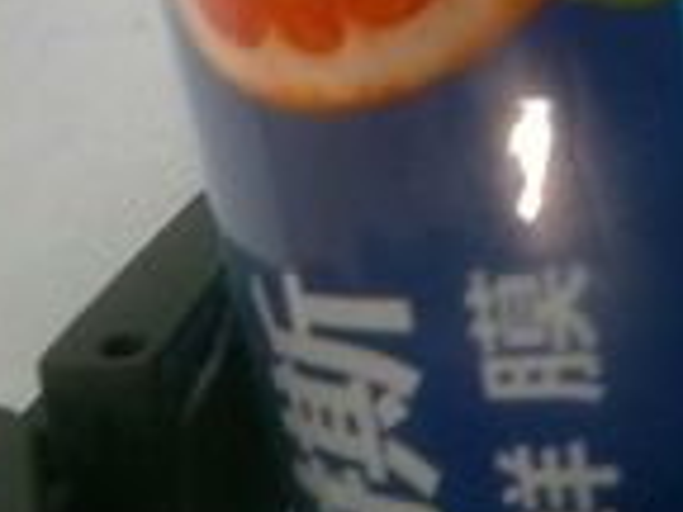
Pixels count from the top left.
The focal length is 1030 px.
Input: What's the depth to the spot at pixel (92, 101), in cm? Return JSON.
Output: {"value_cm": 10.4}
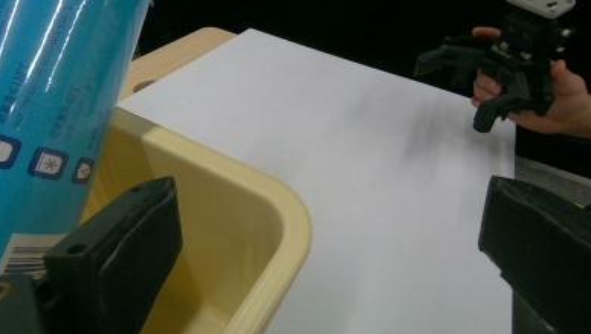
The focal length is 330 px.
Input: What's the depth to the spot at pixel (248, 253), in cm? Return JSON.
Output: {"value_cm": 18.0}
